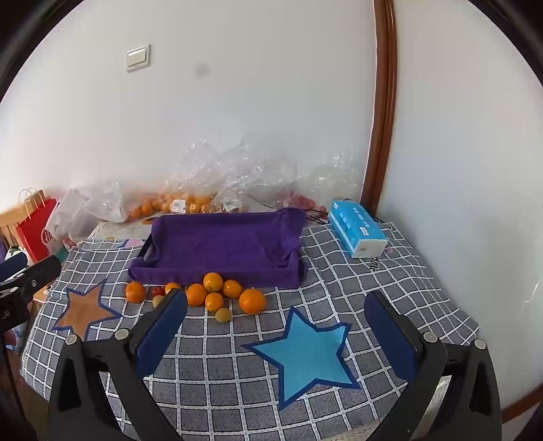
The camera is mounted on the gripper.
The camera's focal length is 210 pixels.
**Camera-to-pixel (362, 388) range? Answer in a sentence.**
In camera coordinates, pixel (362, 388) has a depth of 21.1 centimeters.

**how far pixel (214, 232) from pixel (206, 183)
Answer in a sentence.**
In the real scene, pixel (214, 232) and pixel (206, 183) are separated by 17.2 centimeters, point to point.

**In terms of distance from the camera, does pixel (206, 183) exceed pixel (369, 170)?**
No.

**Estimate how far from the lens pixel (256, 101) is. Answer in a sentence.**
Pixel (256, 101) sits 53.1 centimeters from the camera.

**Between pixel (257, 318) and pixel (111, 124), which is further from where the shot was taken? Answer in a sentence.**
Seen from the camera, of pixel (111, 124) and pixel (257, 318) the further one is pixel (111, 124).

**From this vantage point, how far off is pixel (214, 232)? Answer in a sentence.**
Along the camera's viewing axis, pixel (214, 232) is 50.2 centimeters out.

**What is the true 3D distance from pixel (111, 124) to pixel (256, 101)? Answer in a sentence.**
Measured point to point, pixel (111, 124) and pixel (256, 101) are 50.1 centimeters apart.

